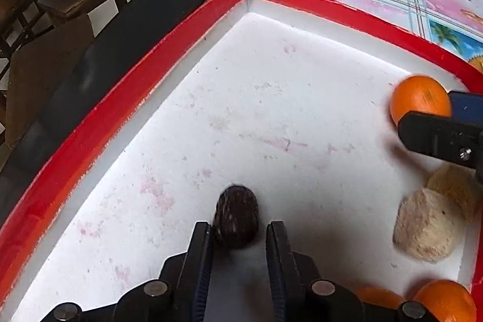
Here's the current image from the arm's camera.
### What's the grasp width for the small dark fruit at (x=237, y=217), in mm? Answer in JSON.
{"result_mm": 19}

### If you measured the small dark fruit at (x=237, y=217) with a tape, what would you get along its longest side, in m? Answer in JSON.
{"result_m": 0.027}

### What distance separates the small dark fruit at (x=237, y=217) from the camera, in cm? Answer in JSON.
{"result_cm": 11.9}

